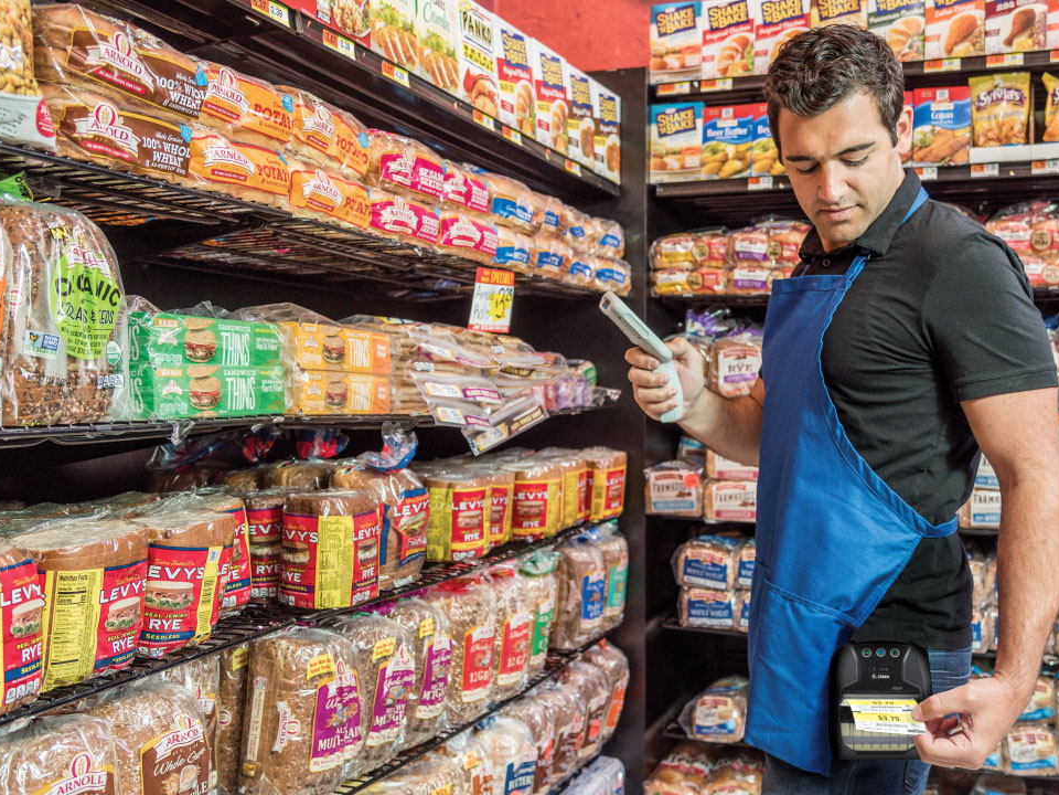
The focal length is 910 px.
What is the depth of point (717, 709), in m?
3.373
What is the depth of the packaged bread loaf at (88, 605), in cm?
141.1
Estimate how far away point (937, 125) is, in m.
3.127
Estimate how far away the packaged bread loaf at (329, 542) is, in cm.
187.0
